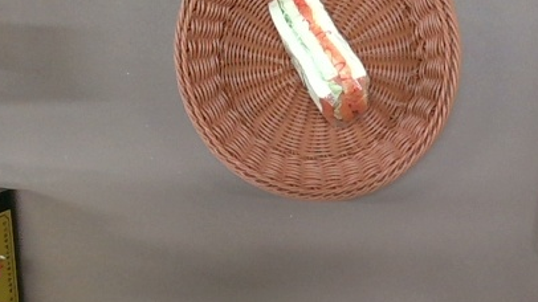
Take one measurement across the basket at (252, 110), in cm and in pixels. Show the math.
Real size: about 29.1 cm
Edges: (175, 52), (459, 52)
Size in pixels = 459 - 175 = 284 px
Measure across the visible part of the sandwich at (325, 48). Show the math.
Real size: about 5.3 cm
Edges: (296, 66), (343, 38)
Size in pixels = sqrt((343 - 296)^2 + (66 - 38)^2) = 55 px
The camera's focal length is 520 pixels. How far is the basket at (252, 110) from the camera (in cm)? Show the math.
Depth = focal length * real size / size in pixels = 520 * 29.1 / 284 = 53.3 cm
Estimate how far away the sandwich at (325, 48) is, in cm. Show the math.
Depth = focal length * real size / size in pixels = 520 * 5.3 / 55 = 50.1 cm
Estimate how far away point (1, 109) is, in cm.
60.4
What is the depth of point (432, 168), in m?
0.606
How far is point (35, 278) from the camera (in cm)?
65.6
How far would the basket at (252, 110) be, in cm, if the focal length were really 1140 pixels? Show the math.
Depth = focal length * real size / size in pixels = 1140 * 29.1 / 284 = 116.8 cm
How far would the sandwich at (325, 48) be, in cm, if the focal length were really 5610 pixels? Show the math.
Depth = focal length * real size / size in pixels = 5610 * 5.3 / 55 = 540.6 cm
